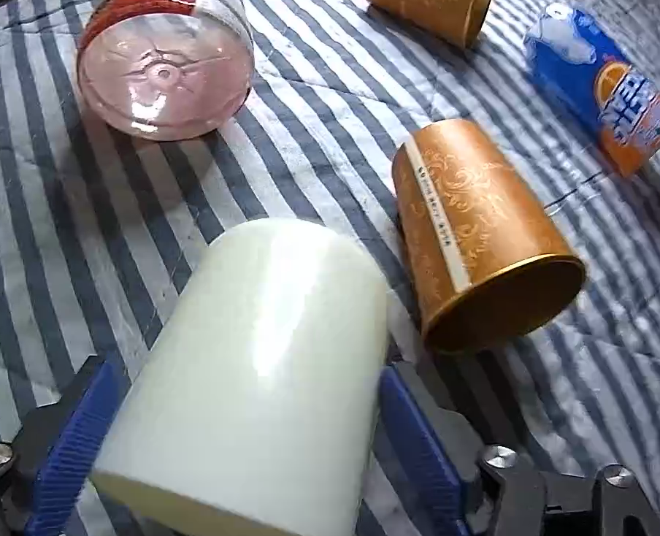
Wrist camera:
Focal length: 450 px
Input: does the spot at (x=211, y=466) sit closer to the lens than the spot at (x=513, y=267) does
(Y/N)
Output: Y
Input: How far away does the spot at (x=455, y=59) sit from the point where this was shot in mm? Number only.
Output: 292
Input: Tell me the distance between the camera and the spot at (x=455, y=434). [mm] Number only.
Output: 91
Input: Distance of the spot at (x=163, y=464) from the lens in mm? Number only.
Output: 83
